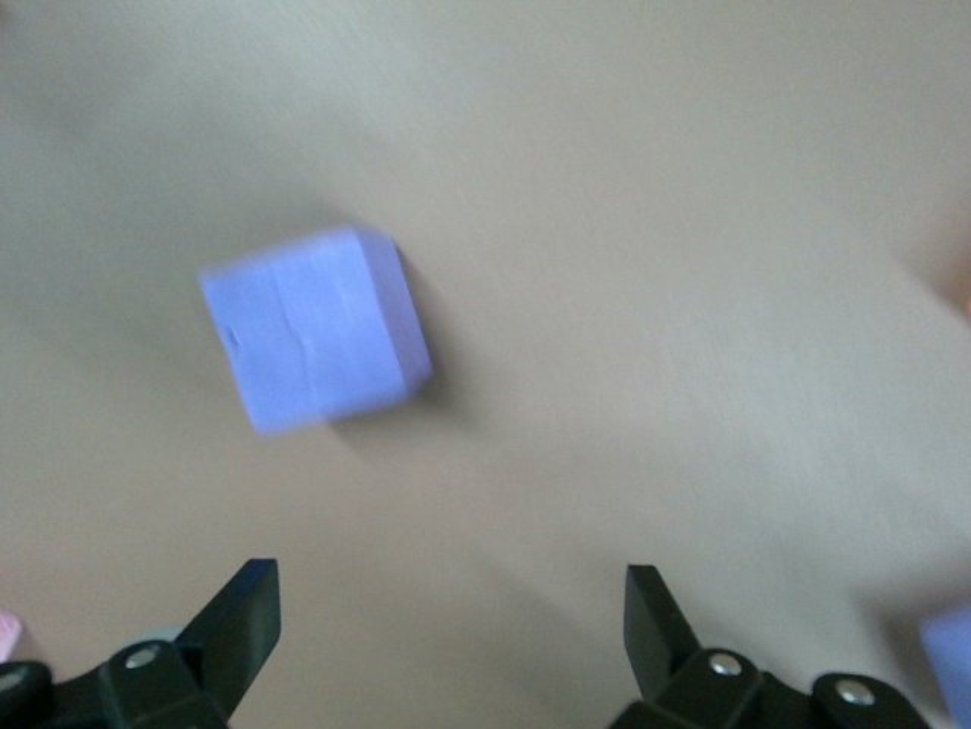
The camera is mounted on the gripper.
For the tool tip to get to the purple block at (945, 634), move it 21.8 centimeters right, 6.7 centimeters down and 9.7 centimeters forward.
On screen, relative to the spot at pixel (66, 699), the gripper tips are higher.
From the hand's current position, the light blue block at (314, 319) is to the left.
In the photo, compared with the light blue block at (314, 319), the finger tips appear lower.
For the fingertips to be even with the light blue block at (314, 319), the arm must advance 4.5 centimeters.
